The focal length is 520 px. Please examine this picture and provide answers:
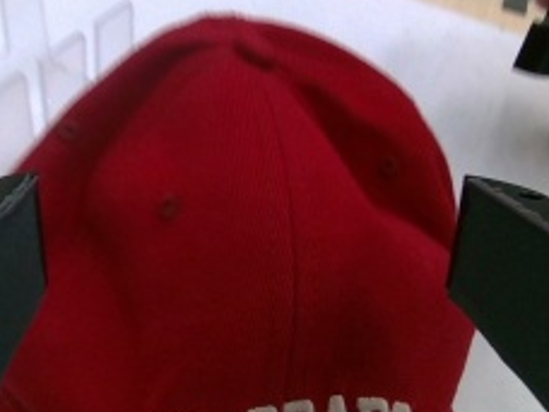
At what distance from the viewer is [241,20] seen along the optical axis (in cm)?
18.2

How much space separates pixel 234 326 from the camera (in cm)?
13.6

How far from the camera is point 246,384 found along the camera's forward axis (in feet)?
0.446

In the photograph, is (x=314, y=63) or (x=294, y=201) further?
(x=314, y=63)

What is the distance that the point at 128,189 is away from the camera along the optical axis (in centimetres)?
15.1

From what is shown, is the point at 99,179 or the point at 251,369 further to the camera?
the point at 99,179

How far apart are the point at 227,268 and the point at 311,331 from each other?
1.05 inches

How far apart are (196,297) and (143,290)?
0.017 m

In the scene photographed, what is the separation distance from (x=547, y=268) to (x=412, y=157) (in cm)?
11.8

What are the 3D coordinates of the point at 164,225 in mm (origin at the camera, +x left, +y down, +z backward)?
(31, 5, -145)

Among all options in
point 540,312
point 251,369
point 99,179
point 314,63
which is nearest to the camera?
point 540,312

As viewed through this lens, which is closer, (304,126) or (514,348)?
(514,348)

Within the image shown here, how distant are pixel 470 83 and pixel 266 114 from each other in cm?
27.5

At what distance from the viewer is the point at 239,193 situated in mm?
142

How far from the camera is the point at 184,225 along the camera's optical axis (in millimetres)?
143

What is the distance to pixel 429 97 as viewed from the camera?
1.200 ft

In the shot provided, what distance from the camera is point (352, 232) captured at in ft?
0.491

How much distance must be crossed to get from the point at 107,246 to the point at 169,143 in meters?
0.037

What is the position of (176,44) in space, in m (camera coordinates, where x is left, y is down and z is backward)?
(0.033, -0.054, -0.169)

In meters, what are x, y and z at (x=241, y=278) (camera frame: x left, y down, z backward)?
(0.009, 0.019, -0.138)

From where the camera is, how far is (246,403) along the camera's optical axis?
5.35 inches

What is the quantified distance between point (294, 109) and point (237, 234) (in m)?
0.047

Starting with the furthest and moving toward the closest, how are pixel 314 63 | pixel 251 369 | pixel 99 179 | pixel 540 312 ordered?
pixel 314 63 → pixel 99 179 → pixel 251 369 → pixel 540 312
